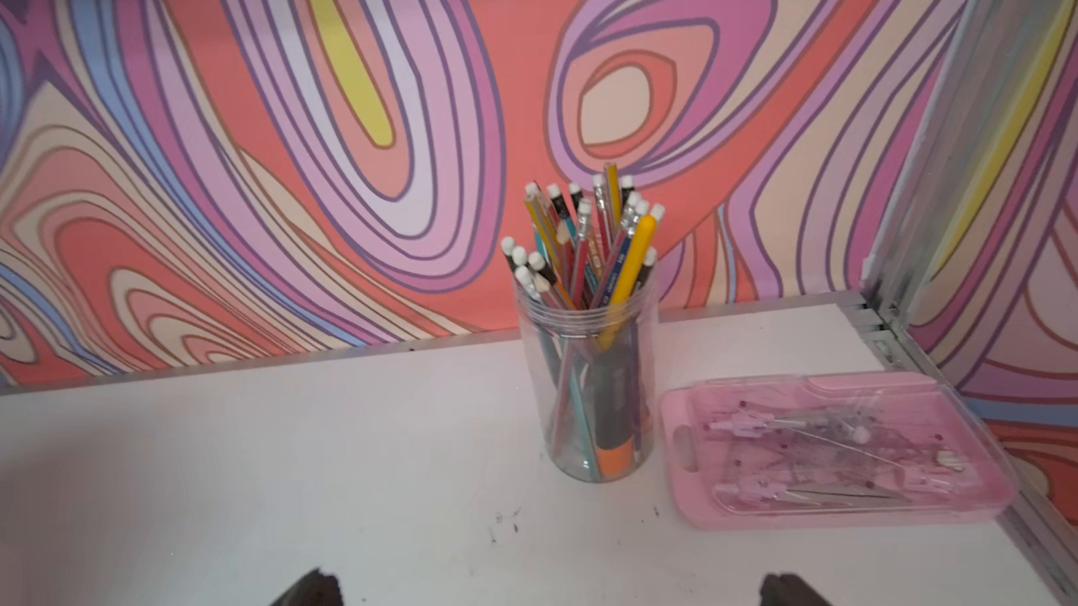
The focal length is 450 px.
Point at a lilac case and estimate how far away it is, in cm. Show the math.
Location: (855, 449)
Edges: (836, 375), (840, 525)
Size in pixels = √((840 − 836)² + (525 − 375)²) = 150 px
True size ≈ 10.9 cm
Depth = focal length × true size / size in pixels = 450 × 10.9 / 150 = 32.7 cm
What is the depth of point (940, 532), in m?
0.288
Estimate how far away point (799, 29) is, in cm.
32.9
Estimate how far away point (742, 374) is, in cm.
39.2
